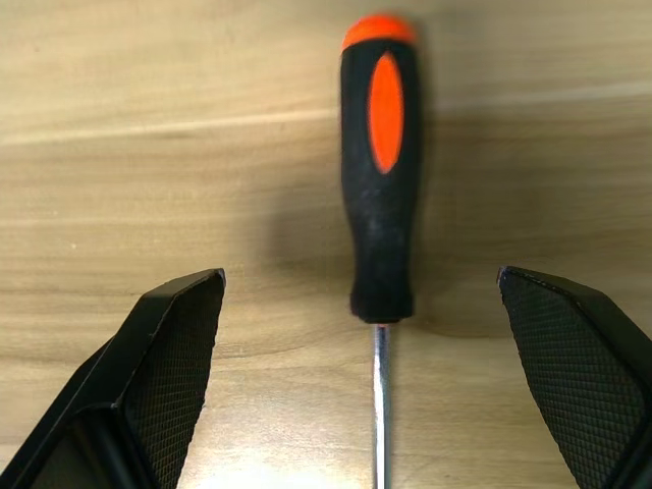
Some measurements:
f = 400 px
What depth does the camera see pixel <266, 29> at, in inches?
5.6 in
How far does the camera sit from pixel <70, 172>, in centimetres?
14.6 cm
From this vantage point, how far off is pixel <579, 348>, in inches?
2.8 in
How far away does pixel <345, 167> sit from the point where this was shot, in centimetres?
12.2 cm
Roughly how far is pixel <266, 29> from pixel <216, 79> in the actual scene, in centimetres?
2.5 cm
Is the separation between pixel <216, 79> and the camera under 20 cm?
yes
